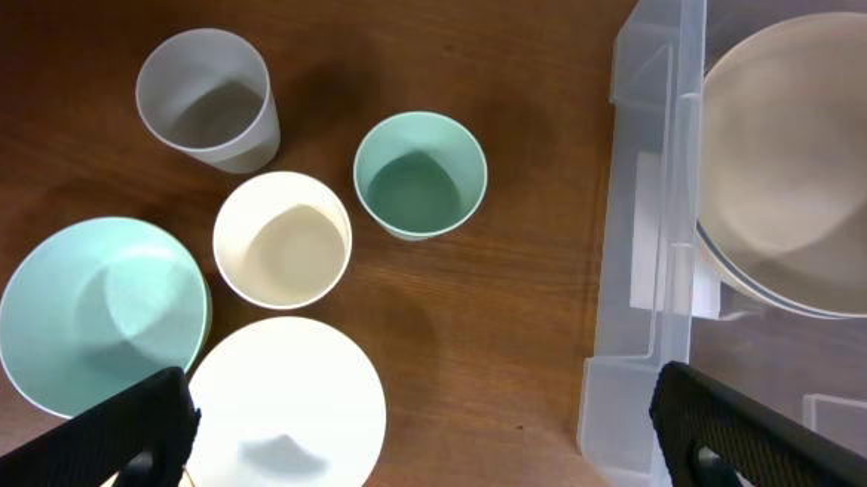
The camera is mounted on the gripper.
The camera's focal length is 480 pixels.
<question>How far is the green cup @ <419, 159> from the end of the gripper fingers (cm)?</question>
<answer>Distance is 27cm.</answer>
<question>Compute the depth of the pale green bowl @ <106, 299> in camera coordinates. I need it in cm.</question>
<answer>It's about 33cm away.</answer>
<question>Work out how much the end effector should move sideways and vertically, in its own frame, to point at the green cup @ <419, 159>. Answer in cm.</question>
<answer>You'd move 1cm to the left and 4cm down.</answer>
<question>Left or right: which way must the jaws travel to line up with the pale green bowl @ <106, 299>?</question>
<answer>Looks like left.</answer>
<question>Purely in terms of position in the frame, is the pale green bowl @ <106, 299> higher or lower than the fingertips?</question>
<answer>The pale green bowl @ <106, 299> is higher in the frame.</answer>
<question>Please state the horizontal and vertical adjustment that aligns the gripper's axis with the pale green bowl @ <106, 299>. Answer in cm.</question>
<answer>Shift 22cm to the left and 12cm down.</answer>
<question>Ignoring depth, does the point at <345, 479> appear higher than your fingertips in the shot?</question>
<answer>No.</answer>
